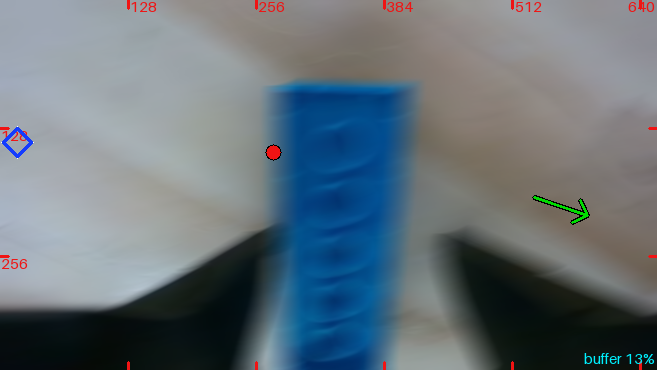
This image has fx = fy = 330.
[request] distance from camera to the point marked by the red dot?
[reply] I'd say 92mm.
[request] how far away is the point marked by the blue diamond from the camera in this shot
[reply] Depth: 89mm.
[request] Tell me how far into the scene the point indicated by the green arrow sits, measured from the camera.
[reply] I'd say 100mm.
